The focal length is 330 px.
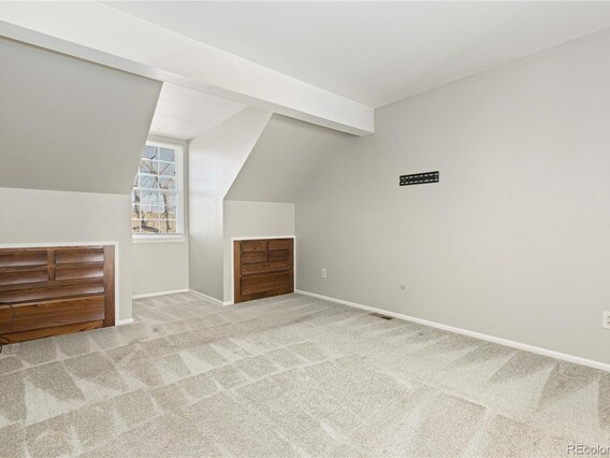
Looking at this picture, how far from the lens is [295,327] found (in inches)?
135

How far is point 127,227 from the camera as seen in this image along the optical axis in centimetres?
353

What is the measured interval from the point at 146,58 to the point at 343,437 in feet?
8.57

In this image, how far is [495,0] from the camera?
2095mm

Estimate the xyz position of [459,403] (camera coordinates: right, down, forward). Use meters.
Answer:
(0.93, 1.05, 2.02)

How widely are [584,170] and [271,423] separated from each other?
283cm

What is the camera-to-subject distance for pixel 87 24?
6.44ft

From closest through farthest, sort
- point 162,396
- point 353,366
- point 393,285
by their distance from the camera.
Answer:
point 162,396
point 353,366
point 393,285

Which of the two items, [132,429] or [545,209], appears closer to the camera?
[132,429]

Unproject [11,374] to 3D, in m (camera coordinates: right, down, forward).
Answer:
(-2.10, 1.04, 2.26)

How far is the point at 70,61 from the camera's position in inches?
86.1

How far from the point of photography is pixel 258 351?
2.78 metres

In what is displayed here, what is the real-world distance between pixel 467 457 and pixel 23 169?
3.80 m

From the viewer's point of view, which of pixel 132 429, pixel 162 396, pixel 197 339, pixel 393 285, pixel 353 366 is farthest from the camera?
pixel 393 285

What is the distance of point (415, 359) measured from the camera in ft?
8.71

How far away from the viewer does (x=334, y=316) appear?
385 cm

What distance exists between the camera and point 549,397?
2.10m

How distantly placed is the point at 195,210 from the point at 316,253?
1953 millimetres

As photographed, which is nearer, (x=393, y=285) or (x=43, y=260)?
(x=43, y=260)

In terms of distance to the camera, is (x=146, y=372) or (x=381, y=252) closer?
(x=146, y=372)

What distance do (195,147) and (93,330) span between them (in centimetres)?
289

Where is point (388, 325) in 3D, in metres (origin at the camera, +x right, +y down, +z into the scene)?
(0.88, 1.02, 3.51)

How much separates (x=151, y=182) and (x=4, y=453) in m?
3.98
